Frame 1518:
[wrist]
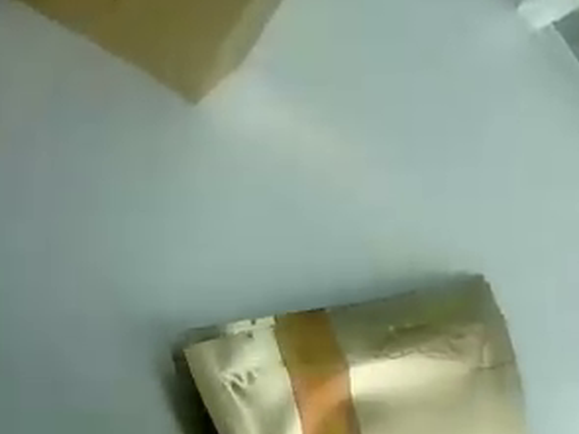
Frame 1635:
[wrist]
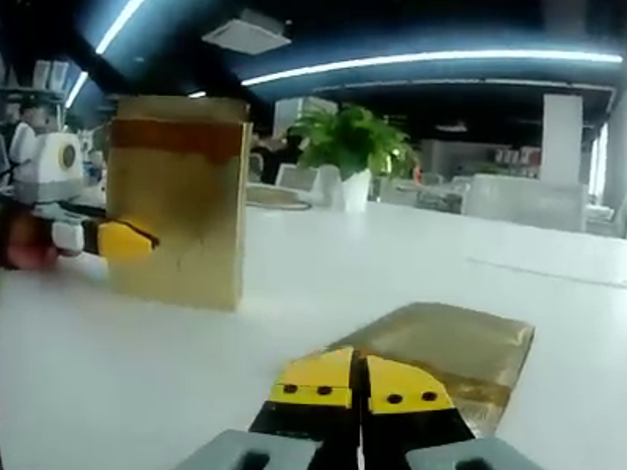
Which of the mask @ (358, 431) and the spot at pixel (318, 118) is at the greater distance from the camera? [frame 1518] The spot at pixel (318, 118)
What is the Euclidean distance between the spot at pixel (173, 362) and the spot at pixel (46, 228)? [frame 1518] Approximately 2.3 in
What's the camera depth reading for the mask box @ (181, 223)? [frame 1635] Approximately 10.1 in
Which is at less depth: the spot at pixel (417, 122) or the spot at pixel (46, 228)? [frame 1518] The spot at pixel (46, 228)
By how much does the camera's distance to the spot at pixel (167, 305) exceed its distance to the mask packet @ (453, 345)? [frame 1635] Approximately 2.1 in
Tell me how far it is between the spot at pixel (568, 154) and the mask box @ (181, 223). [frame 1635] Approximately 223.5 in
